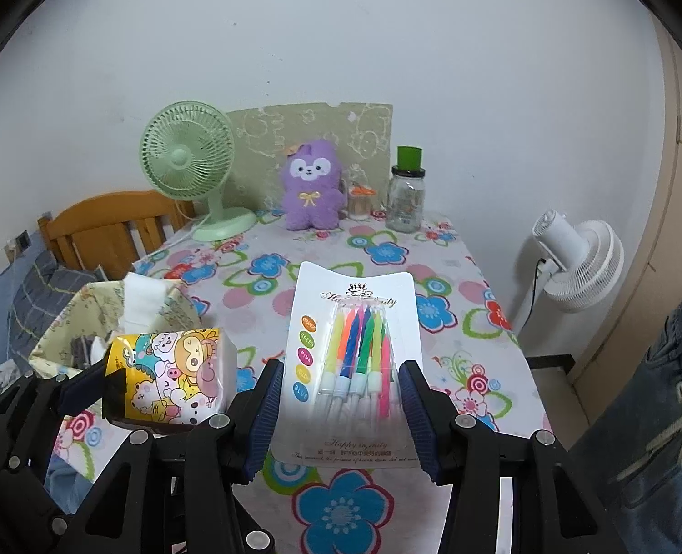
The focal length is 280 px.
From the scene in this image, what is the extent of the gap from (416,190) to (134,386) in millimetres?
571

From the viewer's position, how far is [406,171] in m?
0.537

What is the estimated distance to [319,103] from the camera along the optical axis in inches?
22.99

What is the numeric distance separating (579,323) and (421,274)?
1.059 meters

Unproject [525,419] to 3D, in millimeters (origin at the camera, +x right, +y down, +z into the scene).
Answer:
(206, 154, 230)

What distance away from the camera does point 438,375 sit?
0.294 meters

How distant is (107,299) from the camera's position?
29.6 centimetres

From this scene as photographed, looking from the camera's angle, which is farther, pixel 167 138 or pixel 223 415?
pixel 167 138

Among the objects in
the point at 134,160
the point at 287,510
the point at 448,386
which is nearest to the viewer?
the point at 287,510

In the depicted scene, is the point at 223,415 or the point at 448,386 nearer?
the point at 223,415

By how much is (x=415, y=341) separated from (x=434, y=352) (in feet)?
0.700

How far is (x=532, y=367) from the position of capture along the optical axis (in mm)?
1084

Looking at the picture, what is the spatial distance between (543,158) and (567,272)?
0.323m

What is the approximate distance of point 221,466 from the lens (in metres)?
0.057

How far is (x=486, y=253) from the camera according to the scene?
774 mm

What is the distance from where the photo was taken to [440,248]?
0.548 meters

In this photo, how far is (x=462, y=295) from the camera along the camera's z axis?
417 millimetres

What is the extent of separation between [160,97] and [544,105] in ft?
3.445

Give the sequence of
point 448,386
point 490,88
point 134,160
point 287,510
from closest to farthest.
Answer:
point 287,510
point 448,386
point 490,88
point 134,160

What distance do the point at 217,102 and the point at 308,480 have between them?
0.792 m

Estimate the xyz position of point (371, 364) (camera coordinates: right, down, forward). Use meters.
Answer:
(0.014, 0.039, 0.120)

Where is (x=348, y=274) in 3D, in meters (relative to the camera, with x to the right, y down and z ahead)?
(0.012, -0.004, 0.465)

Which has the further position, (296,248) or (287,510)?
(296,248)
